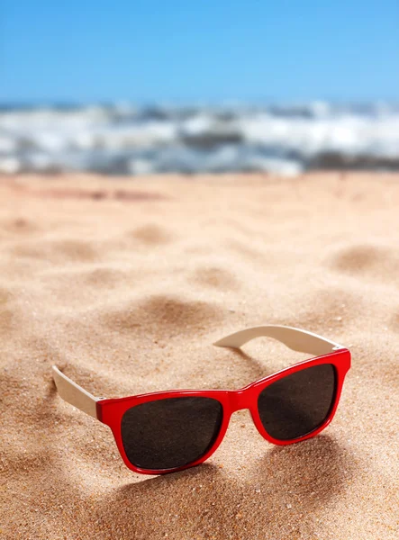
Q: Camera-to-sunglasses @ 212,409 range?
A: Roughly 0.396 meters
Q: The length of the red sunglasses frame is what?
A: Roughly 0.138 meters
Q: Give me the longest visible dimension of the dark tinted lens @ 170,431.
A: Roughly 0.051 meters
Q: Need depth of the white temple arm @ 285,337 from the camera.
A: Roughly 0.493 meters
Q: Checking: how far is the sunglasses @ 212,409 from the red sunglasses frame @ 223,397?
A: Roughly 0.009 meters
